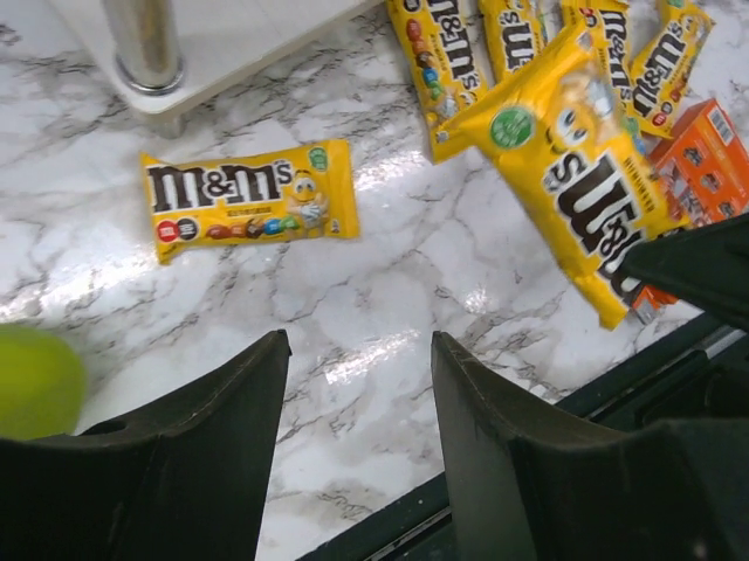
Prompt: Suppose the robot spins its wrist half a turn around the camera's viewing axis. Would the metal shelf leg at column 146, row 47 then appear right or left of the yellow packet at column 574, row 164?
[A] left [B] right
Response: B

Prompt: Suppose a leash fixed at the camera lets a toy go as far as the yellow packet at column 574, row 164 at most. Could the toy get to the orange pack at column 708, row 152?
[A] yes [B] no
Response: B

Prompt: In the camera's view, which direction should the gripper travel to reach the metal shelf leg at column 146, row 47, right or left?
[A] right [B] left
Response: B

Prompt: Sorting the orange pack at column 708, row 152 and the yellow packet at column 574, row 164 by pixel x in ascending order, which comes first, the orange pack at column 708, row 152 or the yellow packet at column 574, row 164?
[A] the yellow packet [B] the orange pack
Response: A

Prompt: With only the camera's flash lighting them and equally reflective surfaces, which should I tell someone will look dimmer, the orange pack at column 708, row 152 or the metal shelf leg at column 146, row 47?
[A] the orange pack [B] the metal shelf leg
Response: A

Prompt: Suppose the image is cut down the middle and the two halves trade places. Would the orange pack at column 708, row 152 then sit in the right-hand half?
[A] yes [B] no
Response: B

